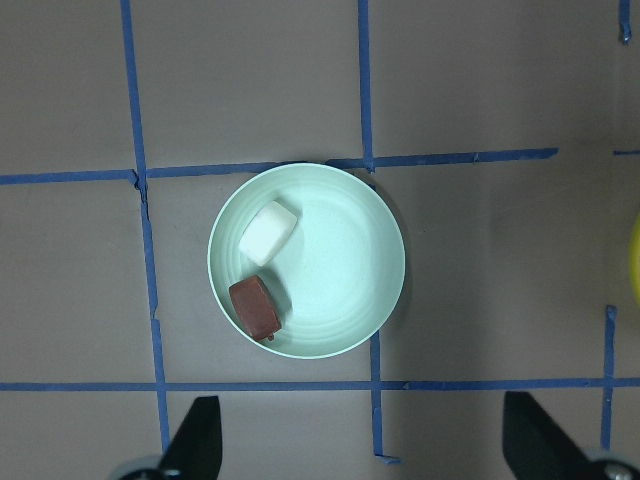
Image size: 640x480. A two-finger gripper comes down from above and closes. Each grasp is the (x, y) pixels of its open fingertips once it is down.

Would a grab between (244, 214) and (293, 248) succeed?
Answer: Yes

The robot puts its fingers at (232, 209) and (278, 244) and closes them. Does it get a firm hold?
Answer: No

